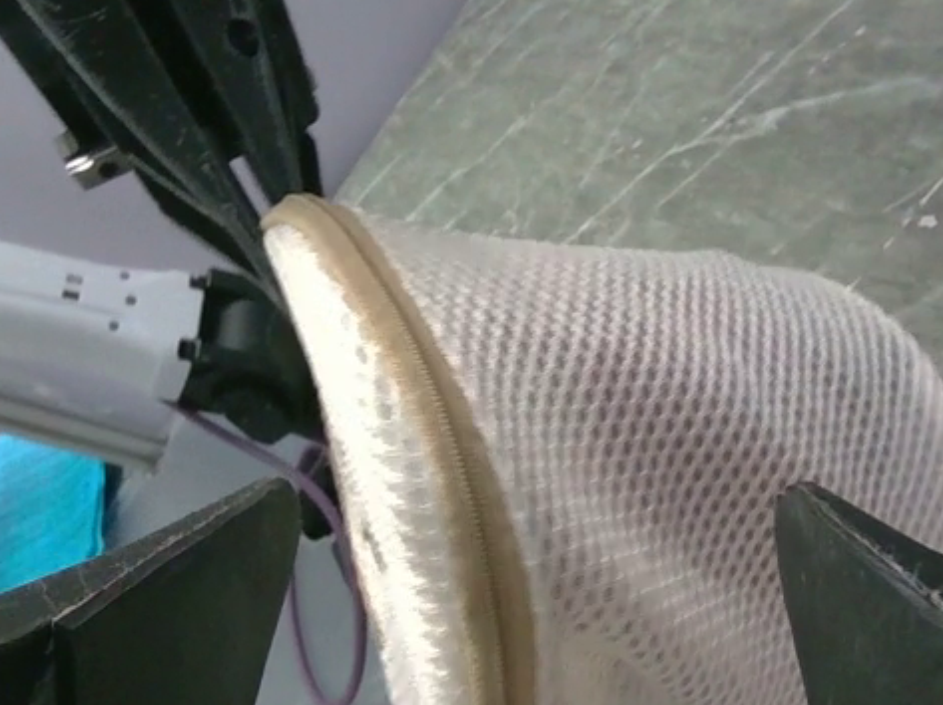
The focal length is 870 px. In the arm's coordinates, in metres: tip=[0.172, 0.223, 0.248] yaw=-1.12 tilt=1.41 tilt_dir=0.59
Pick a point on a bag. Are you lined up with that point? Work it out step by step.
Bag: pixel (585, 397)
Going straight down, the gripper lands at: (673, 556)
Error right in the image ≈ -0.004 m
Error up in the image ≈ 0.029 m
Image right, in the arm's axes = (cos(yaw), sin(yaw)) = (cos(-1.12), sin(-1.12)) = (0.436, -0.900)
Image up, in the arm's axes = (-sin(yaw), cos(yaw)) = (0.900, 0.436)
Move = error right × image right + error up × image up = -0.004 × (0.436, -0.900) + 0.029 × (0.900, 0.436) = (0.024, 0.016) m
New position = tip + move = (0.172, 0.223) + (0.024, 0.016) = (0.196, 0.239) m
Length of the move = √(0.024² + 0.016²) = 0.029 m
Lined up (within 0.02 m)? 0.029 ≥ 0.02, so no
